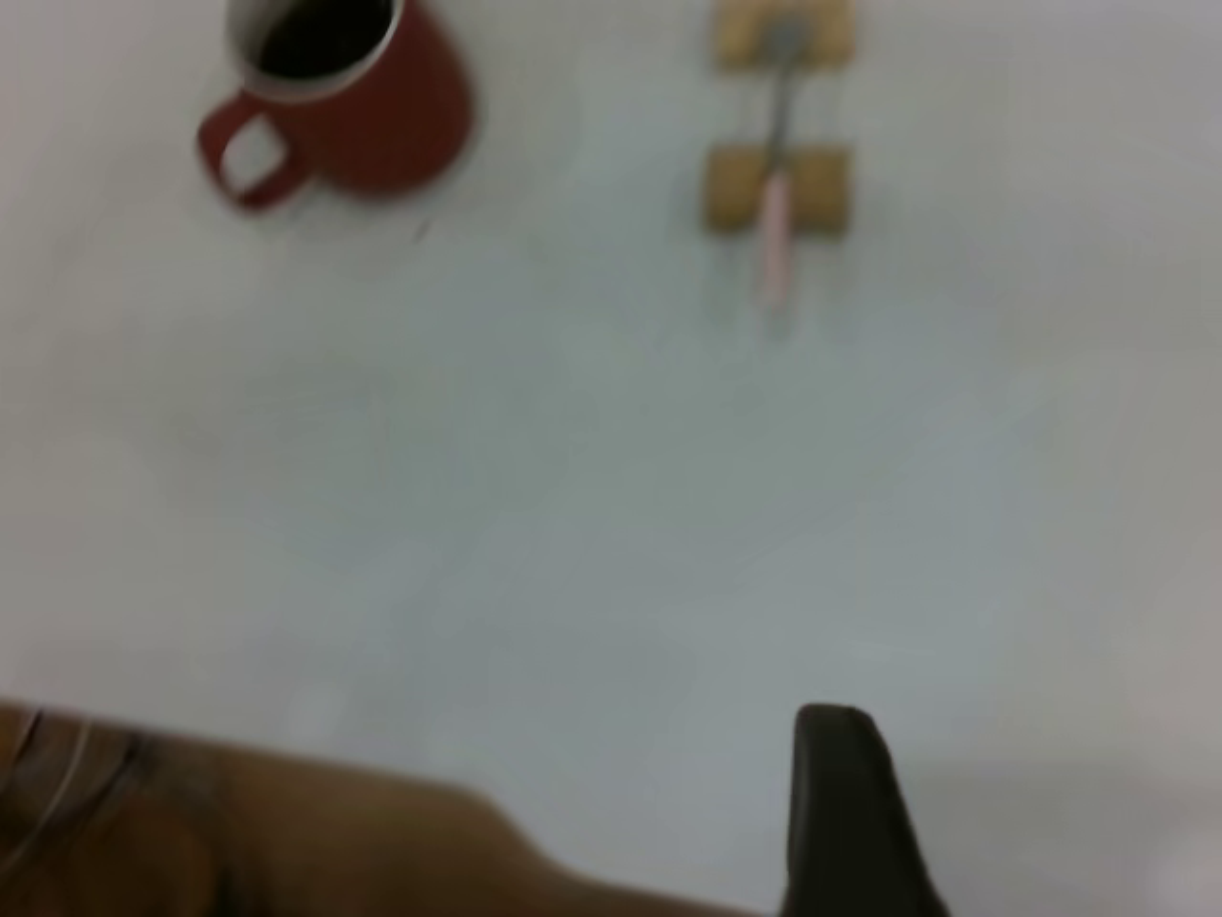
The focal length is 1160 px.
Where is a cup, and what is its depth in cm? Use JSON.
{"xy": [379, 125], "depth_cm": 47.8}
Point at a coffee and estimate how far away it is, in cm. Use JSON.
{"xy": [319, 37], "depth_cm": 49.8}
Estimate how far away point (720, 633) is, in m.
0.465
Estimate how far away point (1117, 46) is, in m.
0.513
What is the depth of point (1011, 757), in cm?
43.7
